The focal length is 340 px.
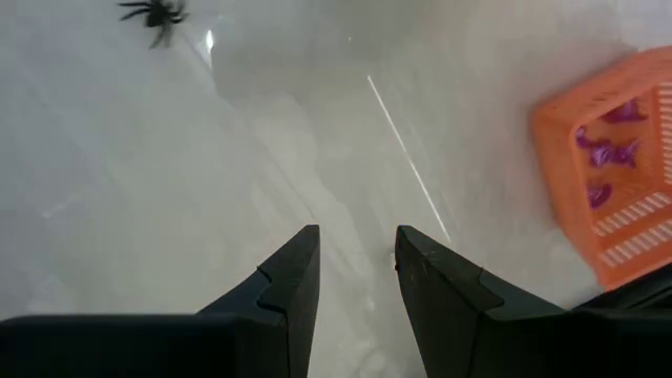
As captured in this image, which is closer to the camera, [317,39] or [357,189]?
[317,39]

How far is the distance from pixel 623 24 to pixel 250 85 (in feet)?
0.82

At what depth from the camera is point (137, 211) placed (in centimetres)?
23.8

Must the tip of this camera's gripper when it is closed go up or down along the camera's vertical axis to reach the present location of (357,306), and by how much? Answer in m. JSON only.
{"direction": "down", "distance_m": 0.087}

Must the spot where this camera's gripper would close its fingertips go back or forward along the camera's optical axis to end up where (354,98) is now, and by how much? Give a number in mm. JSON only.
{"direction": "forward", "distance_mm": 115}

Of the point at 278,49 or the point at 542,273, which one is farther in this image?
the point at 542,273

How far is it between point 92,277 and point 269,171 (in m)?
0.16

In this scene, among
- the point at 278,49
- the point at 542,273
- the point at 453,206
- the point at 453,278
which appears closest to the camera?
the point at 453,278

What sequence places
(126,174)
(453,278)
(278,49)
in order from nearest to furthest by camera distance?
1. (453,278)
2. (278,49)
3. (126,174)

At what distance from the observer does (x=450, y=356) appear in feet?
0.24

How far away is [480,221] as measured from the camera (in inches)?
11.20

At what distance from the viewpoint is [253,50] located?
20.4 cm

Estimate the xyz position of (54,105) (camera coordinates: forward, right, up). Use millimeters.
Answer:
(202, -168, 50)

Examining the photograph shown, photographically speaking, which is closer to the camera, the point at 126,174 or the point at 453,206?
the point at 126,174

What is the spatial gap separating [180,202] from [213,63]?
98 millimetres

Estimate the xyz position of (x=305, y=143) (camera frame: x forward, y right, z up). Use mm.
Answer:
(233, -20, 31)

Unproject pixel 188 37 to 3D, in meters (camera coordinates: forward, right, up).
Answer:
(0.196, -0.085, 0.088)

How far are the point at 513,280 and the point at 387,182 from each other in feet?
0.57

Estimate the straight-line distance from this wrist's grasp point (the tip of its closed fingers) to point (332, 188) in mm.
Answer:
144

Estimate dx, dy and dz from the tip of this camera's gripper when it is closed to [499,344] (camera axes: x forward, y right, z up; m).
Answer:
(-0.054, 0.016, -0.007)

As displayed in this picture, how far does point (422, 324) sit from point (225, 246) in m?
0.20

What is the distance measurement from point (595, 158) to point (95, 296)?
1.334 feet

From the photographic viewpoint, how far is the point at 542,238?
0.30 metres

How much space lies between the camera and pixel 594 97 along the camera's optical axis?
211 millimetres

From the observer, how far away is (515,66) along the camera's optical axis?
0.755ft

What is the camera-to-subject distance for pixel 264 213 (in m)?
0.25

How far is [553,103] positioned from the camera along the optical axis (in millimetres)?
239
